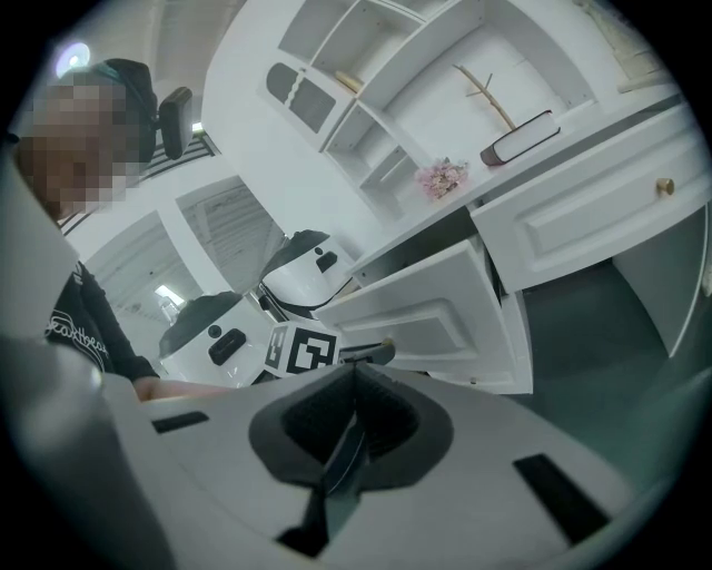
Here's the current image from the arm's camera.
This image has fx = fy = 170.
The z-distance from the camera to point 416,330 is 9.7 inches.
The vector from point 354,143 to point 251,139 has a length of 47.8 inches.
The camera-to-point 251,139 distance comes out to 45.3 inches.
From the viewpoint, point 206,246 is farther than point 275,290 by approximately 54.7 inches.
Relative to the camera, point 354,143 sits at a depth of 29.6 inches.
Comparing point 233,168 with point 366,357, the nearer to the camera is point 366,357.
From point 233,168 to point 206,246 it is 61.6 inches.
